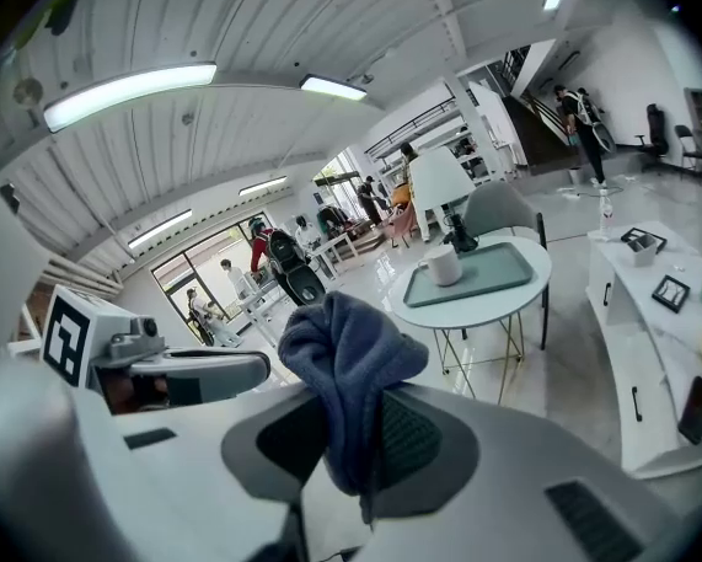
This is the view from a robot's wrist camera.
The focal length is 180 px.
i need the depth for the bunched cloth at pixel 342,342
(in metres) 0.094 metres.
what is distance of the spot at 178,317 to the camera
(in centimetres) 316.6 centimetres.
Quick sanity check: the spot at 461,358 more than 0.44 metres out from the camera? Yes.
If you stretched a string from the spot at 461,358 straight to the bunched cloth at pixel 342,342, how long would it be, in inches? 45.2 inches.
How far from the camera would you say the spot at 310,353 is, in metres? 0.092 metres.
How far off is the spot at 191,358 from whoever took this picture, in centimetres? 10.4 centimetres.
